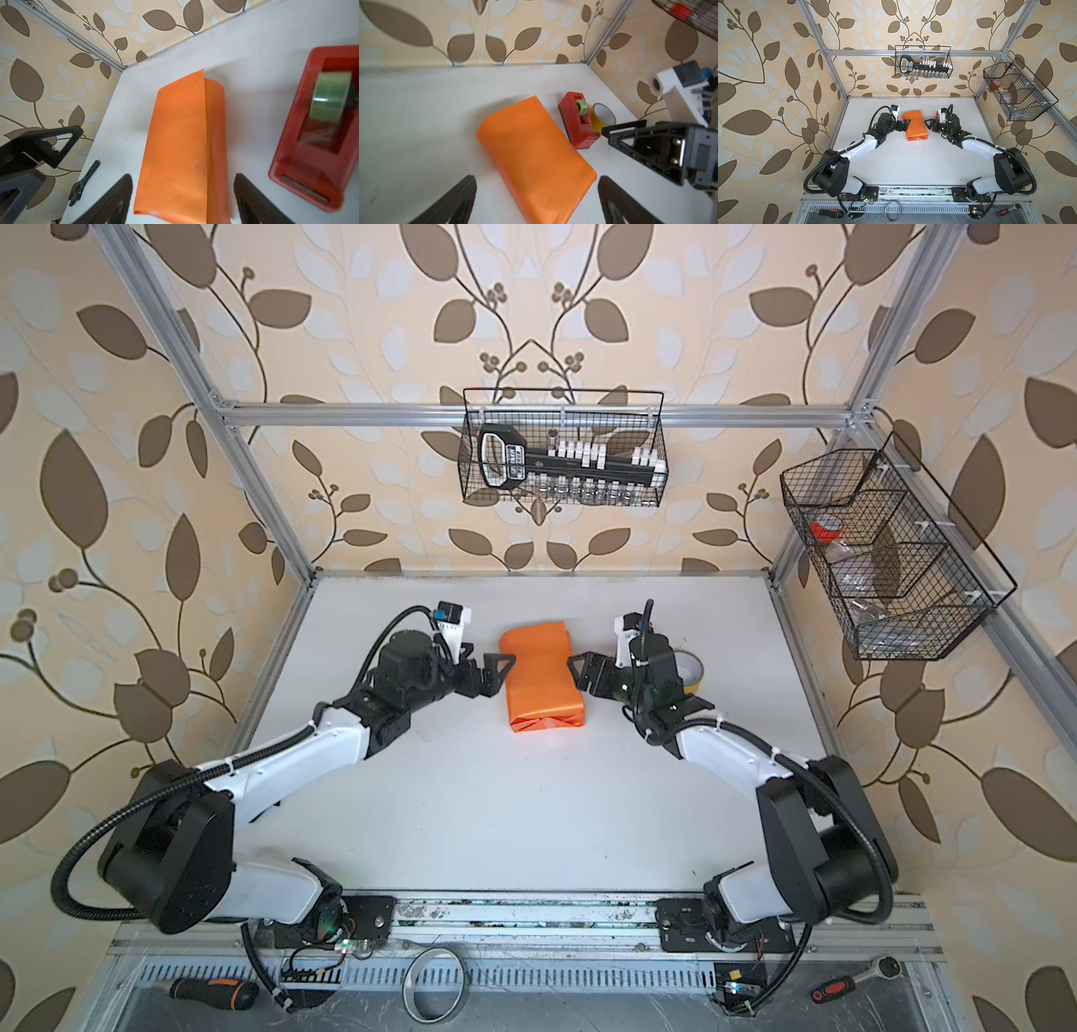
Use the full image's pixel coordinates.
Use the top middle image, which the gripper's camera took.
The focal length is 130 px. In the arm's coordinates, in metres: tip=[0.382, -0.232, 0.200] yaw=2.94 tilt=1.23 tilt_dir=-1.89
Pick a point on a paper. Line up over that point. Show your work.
Paper: at (534, 155)
Spot straight below the gripper: (504, 214)
Error right in the image ≈ 0.031 m
Error up in the image ≈ 0.076 m
Image right, in the arm's axes = (cos(yaw), sin(yaw)) = (cos(2.94), sin(2.94)) = (-0.980, 0.200)
Image up, in the arm's axes = (-sin(yaw), cos(yaw)) = (-0.200, -0.980)
Move = error right × image right + error up × image up = 0.031 × (-0.980, 0.200) + 0.076 × (-0.200, -0.980) = (-0.046, -0.068) m
Target = tip + move = (0.382, -0.232) + (-0.046, -0.068) = (0.336, -0.300) m
Length of the move = √((-0.046)² + (-0.068)²) = 0.082 m
Lined up before moving (within 0.02 m)? 0.082 ≥ 0.02, so no
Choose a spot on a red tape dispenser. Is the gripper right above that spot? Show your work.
Red tape dispenser: at (578, 124)
Spot straight below the gripper: (504, 214)
Error right in the image ≈ 0.160 m
Error up in the image ≈ 0.181 m
Image right, in the arm's axes = (cos(yaw), sin(yaw)) = (cos(2.94), sin(2.94)) = (-0.980, 0.200)
Image up, in the arm's axes = (-sin(yaw), cos(yaw)) = (-0.200, -0.980)
Move = error right × image right + error up × image up = 0.160 × (-0.980, 0.200) + 0.181 × (-0.200, -0.980) = (-0.193, -0.145) m
Target = tip + move = (0.382, -0.232) + (-0.193, -0.145) = (0.189, -0.377) m
Length of the move = √((-0.193)² + (-0.145)²) = 0.241 m
Lined up (within 0.02 m)? 0.241 ≥ 0.02, so no
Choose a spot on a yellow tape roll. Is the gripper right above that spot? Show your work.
Yellow tape roll: at (603, 116)
Spot straight below the gripper: (504, 214)
Error right in the image ≈ 0.271 m
Error up in the image ≈ 0.238 m
Image right, in the arm's axes = (cos(yaw), sin(yaw)) = (cos(2.94), sin(2.94)) = (-0.980, 0.200)
Image up, in the arm's axes = (-sin(yaw), cos(yaw)) = (-0.200, -0.980)
Move = error right × image right + error up × image up = 0.271 × (-0.980, 0.200) + 0.238 × (-0.200, -0.980) = (-0.313, -0.179) m
Target = tip + move = (0.382, -0.232) + (-0.313, -0.179) = (0.069, -0.411) m
Length of the move = √((-0.313)² + (-0.179)²) = 0.361 m
Lined up (within 0.02 m)? 0.361 ≥ 0.02, so no
